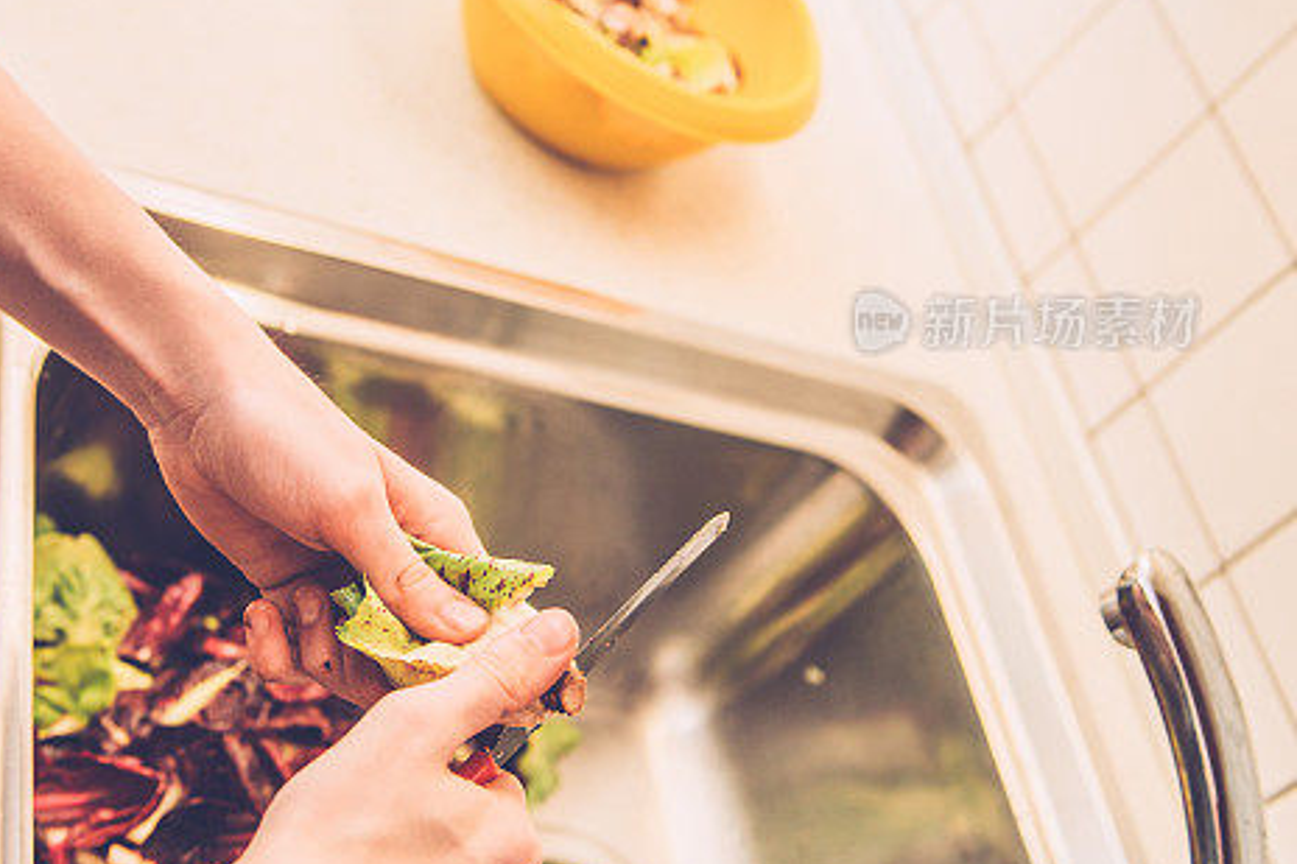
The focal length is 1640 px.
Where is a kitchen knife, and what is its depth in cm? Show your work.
Location: (619, 624)
Edge pixels: (493, 759), (728, 513)
Size in the image = √((728 - 493)² + (759 - 513)²) = 340 px
True size ≈ 11.5 cm
Distance = focal length · true size / size in the image = 1640 · 11.5 / 340 = 55.5 cm
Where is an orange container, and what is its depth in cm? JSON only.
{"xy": [593, 65], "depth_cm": 74.7}
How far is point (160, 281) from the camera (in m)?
0.503
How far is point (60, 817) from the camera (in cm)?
58.7
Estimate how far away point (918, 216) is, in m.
0.937
